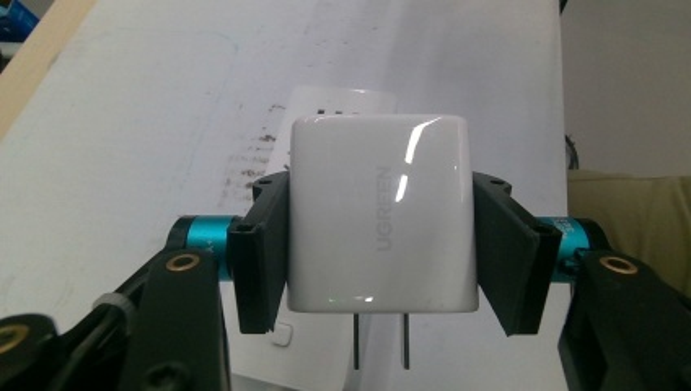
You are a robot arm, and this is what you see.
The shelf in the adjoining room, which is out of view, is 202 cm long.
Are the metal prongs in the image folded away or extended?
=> Extended
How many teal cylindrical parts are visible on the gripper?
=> Two
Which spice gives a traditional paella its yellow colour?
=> Saffron
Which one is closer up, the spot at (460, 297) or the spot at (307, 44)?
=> The spot at (460, 297).
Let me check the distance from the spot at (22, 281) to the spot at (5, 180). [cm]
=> Roughly 11 centimetres.
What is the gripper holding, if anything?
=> The gripper is holding a white UGREEN charger.
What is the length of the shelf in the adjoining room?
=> The shelf in the adjoining room is 202 cm long.
